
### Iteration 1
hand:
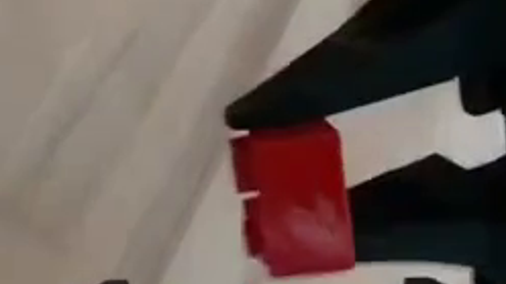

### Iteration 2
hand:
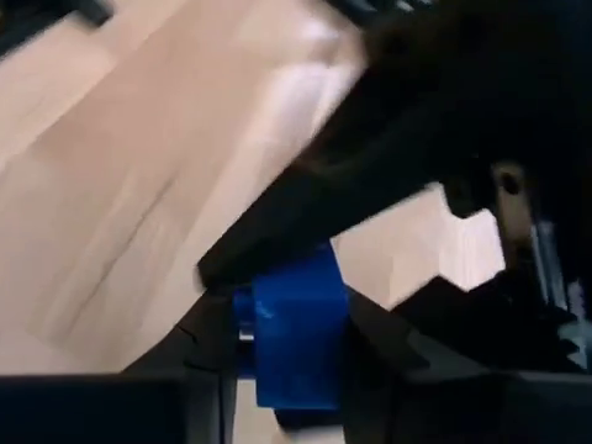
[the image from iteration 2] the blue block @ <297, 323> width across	1.9 cm
